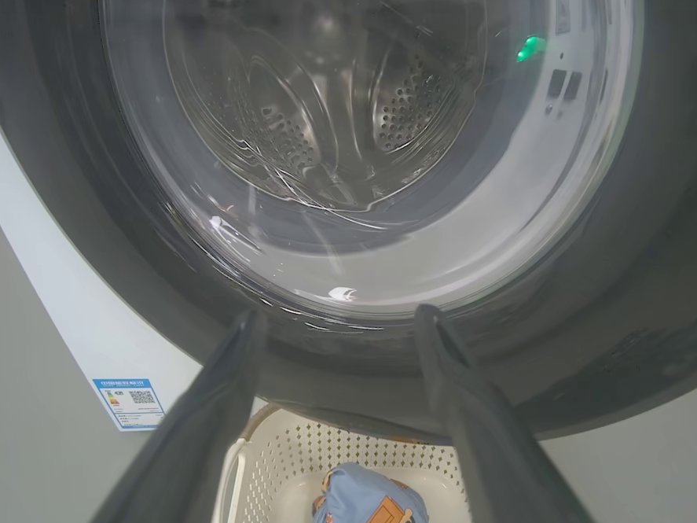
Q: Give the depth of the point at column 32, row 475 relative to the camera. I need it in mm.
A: Roughly 473 mm.
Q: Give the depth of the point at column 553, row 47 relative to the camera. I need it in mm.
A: Roughly 306 mm.
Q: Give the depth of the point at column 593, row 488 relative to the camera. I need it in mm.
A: Roughly 481 mm.
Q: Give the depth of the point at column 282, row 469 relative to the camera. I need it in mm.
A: Roughly 463 mm.
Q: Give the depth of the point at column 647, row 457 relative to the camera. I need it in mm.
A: Roughly 518 mm.
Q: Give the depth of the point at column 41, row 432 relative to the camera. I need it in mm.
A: Roughly 523 mm.
